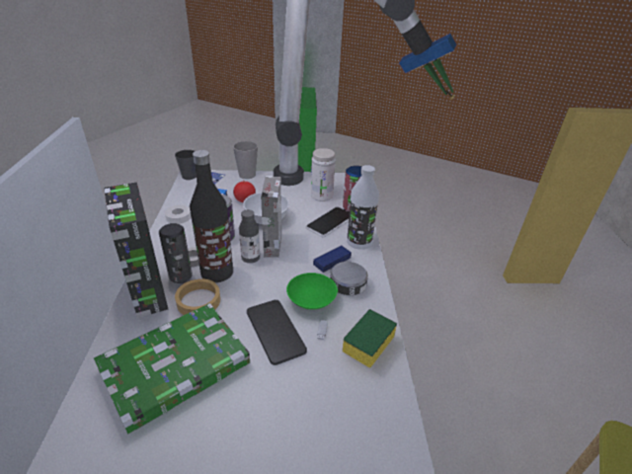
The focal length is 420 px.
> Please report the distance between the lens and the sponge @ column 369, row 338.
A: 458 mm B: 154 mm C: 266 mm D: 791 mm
D
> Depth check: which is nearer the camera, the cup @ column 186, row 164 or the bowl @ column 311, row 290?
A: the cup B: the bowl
B
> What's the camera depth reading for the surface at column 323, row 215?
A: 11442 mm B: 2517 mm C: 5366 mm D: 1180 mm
D
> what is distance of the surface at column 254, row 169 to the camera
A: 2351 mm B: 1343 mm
B
